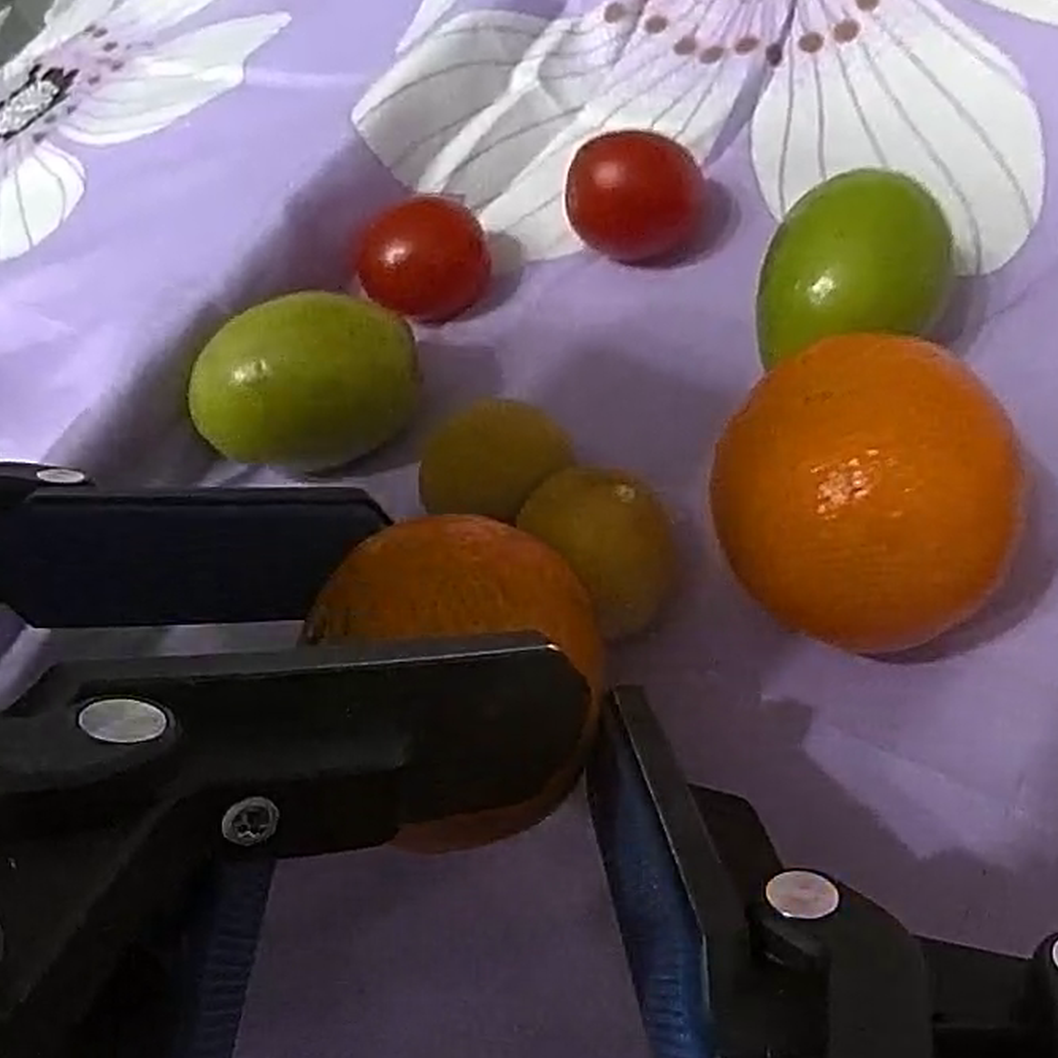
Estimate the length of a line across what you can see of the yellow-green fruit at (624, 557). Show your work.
True size ~ 2.6 cm
Edges: (559, 473), (664, 609)
Size in pixels = sqrt((664 - 559)**2 + (609 - 473)**2) = 172 px
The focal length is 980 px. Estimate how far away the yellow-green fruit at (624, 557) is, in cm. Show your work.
Distance = focal length * true size / size in pixels = 980 * 2.6 / 172 = 14.8 cm
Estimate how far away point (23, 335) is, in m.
0.274
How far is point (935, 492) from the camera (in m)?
0.111
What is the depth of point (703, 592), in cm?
15.5
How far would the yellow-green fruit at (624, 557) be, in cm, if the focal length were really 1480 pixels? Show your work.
Distance = focal length * true size / size in pixels = 1480 * 2.6 / 172 = 22.4 cm
